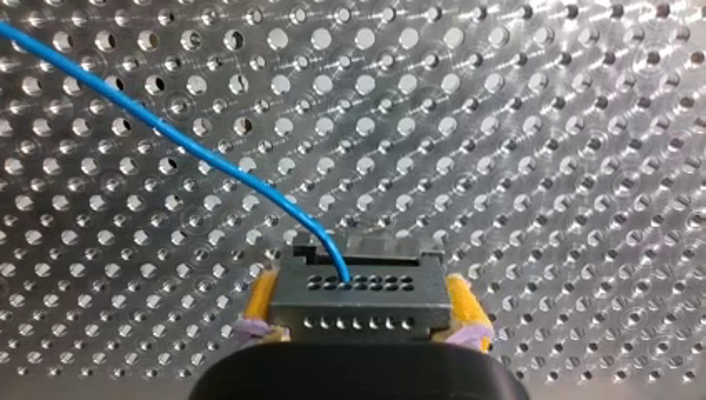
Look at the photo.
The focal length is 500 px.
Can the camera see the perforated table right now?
Yes.
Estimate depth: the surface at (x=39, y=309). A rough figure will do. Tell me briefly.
Approximately 0.28 m.
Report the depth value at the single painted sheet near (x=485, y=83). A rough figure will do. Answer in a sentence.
I don't see any single painted sheet in this image.
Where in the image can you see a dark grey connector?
(x=358, y=294)
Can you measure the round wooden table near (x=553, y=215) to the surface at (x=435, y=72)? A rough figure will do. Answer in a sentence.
This photo doesn't show any round wooden table.
